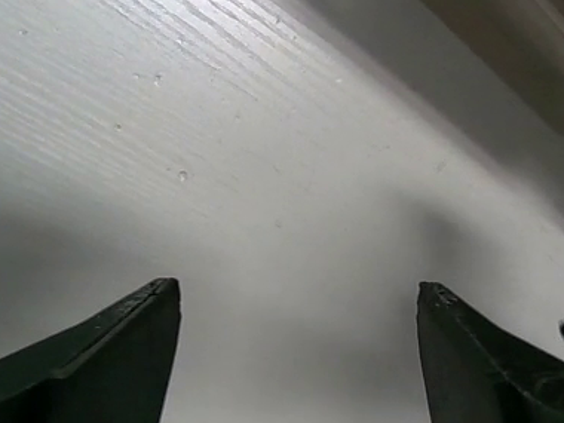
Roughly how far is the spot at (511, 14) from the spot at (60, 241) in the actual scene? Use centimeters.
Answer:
Around 20.0 centimeters.
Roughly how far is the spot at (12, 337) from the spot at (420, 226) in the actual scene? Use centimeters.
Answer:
Around 21.0 centimeters.
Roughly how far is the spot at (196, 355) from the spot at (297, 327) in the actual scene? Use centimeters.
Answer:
Around 5.5 centimeters.
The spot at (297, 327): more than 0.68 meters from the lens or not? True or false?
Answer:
False.
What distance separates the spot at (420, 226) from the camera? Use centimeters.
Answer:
Around 32.4 centimeters.
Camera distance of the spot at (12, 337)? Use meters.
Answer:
Around 0.250 meters.
